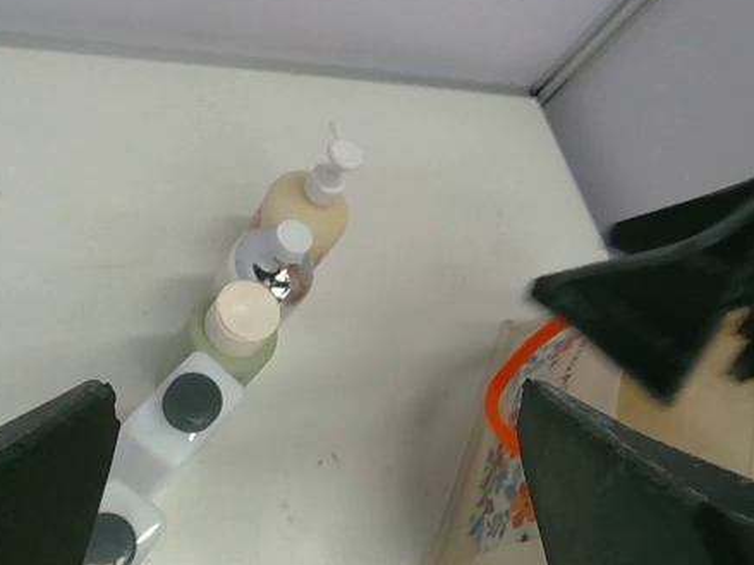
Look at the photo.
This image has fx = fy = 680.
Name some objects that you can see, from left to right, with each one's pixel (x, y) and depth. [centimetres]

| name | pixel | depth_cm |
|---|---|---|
| clear bottle with black cap | [189, 404] | 40.8 |
| bottle with beige cap | [237, 327] | 46.6 |
| clear pump bottle | [277, 258] | 51.7 |
| beige pump bottle | [315, 198] | 56.9 |

